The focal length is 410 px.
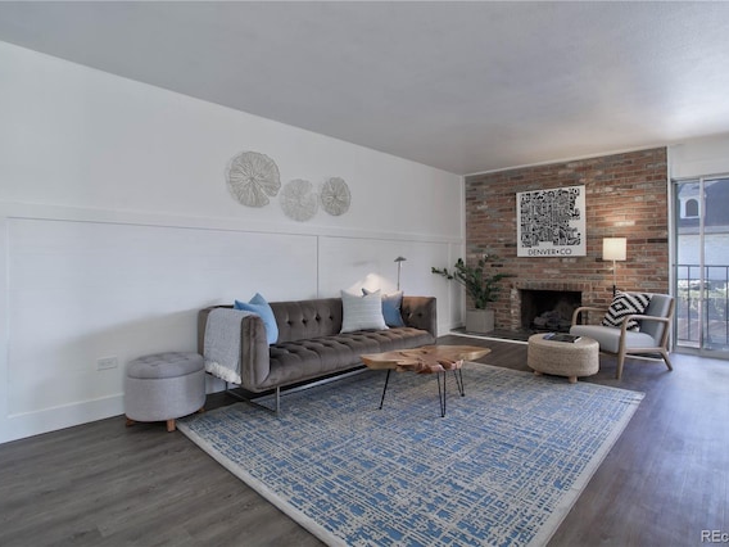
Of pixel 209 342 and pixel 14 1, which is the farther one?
pixel 209 342

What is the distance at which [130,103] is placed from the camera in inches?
131

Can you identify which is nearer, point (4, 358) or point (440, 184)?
point (4, 358)

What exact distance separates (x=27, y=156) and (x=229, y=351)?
192cm

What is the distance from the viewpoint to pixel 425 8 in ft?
7.69

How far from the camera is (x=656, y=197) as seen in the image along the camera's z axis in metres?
5.19

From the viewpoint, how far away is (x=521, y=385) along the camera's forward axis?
3742mm

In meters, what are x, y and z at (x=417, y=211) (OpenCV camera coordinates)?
(0.81, -0.94, 6.16)

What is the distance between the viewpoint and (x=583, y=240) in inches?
227

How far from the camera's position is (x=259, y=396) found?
358cm

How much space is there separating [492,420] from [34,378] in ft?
10.5

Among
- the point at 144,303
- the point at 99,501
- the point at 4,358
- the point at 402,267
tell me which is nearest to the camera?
the point at 99,501

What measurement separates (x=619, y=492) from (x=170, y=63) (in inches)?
154

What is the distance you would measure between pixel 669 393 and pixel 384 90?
3604 millimetres

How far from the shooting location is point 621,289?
546cm

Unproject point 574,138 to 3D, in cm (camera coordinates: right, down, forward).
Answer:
(250, -162, 484)

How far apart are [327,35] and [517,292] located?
16.3ft

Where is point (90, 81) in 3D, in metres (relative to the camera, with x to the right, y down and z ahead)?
(-2.06, -1.44, 3.13)

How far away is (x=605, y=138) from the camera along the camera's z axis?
482 centimetres

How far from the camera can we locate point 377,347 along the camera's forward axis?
12.5 feet

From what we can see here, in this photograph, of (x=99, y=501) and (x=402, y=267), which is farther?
(x=402, y=267)

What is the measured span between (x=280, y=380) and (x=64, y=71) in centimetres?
275

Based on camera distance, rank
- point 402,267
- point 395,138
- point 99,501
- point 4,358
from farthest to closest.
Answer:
point 402,267 > point 395,138 > point 4,358 > point 99,501
